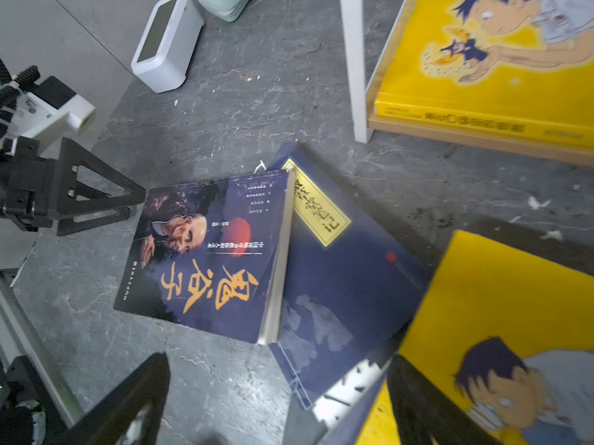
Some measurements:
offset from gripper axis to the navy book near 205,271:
3 inches to the left, 3 inches down.
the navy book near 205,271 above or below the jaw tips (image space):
Above.
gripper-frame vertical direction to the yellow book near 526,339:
Down.
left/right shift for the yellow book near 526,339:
5 inches to the right.
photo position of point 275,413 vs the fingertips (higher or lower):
Lower.
